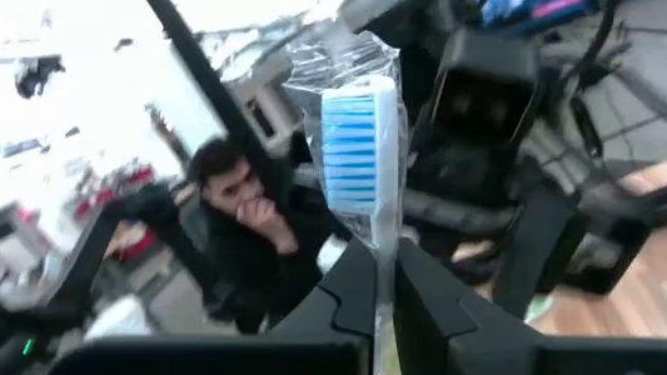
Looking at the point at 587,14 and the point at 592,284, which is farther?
the point at 587,14

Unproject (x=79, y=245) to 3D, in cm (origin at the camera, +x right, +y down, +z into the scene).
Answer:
(-40.7, 9.3, 65.9)

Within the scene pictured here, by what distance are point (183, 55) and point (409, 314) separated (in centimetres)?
64.9

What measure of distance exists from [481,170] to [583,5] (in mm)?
770

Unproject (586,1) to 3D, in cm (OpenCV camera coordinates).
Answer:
(48.3, -35.5, 75.7)

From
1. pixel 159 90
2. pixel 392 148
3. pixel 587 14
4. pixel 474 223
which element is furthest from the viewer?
pixel 159 90

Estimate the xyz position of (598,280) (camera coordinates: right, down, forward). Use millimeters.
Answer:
(141, 50, 212)

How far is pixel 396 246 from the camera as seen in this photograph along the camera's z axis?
3.66 inches

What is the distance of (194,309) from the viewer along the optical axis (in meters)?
3.652

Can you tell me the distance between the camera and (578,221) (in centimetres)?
18.3

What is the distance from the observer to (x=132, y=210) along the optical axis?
0.711 m

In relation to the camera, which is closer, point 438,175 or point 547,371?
point 547,371

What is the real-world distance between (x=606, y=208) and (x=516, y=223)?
5.0 centimetres

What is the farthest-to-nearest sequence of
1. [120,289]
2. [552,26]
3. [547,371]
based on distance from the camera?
[120,289] > [552,26] > [547,371]

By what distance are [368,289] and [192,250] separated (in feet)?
2.564

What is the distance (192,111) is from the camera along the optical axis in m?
4.384

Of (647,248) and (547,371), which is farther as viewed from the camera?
(647,248)

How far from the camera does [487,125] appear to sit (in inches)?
7.97

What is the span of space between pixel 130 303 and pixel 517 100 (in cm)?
322.4

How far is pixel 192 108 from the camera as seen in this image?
4.380 m

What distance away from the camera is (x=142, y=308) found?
2.916 m

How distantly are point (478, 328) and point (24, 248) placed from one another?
3.390 m

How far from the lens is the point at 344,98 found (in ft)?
0.288
